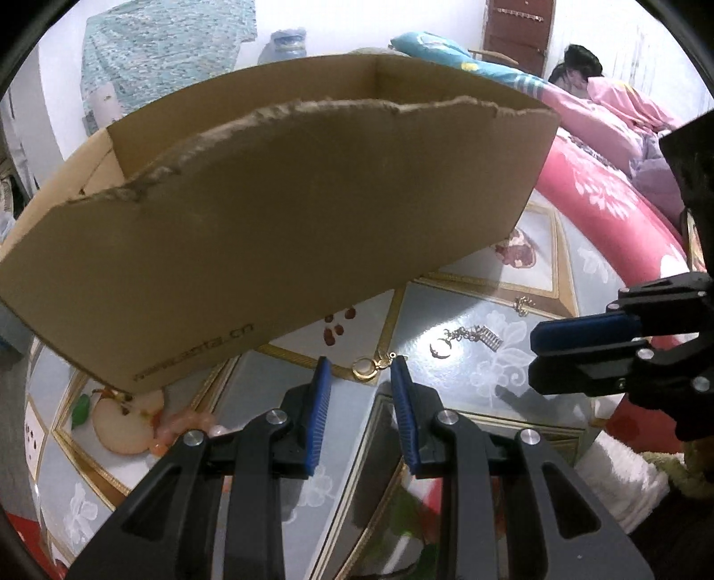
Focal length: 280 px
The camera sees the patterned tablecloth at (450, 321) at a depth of 151mm.
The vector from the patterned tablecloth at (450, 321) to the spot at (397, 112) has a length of 115mm.
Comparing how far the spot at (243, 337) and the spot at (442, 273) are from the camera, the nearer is the spot at (243, 337).
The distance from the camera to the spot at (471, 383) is 129mm.
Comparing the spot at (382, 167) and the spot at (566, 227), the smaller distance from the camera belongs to the spot at (382, 167).
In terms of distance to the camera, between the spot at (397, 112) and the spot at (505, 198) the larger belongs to the spot at (505, 198).
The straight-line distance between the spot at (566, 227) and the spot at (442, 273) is 159mm.
